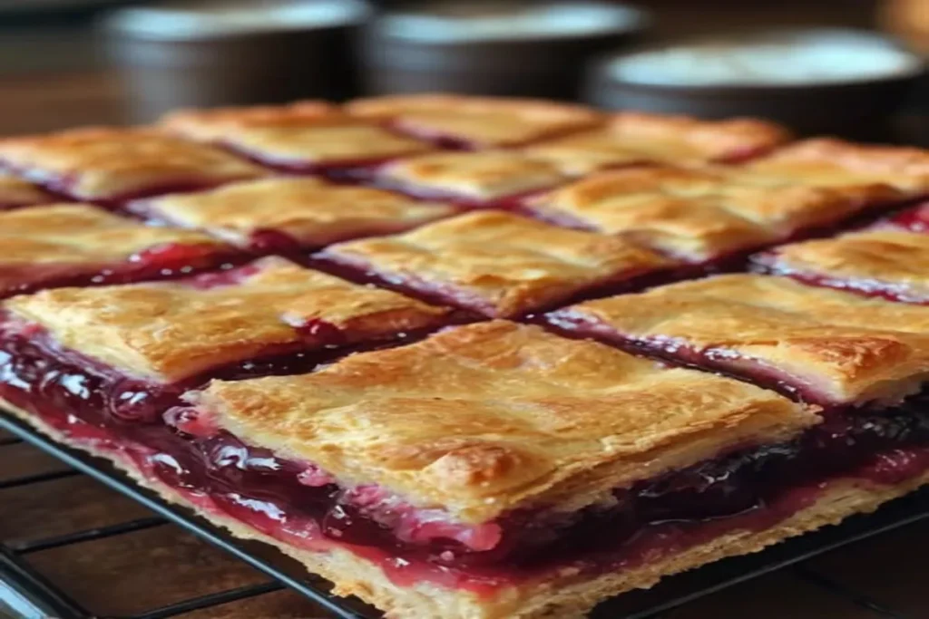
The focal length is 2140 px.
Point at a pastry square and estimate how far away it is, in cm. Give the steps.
Pixel: (702, 207)
Endpoints: (530, 207), (897, 196)
Apparent size = √((897 - 530)² + (207 - 196)²) = 367 px
True size ≈ 8.5 cm
Distance from the camera = focal length · true size / apparent size = 2140 · 8.5 / 367 = 49.6 cm
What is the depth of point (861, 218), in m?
0.50
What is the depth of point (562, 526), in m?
0.36
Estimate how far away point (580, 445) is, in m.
0.36
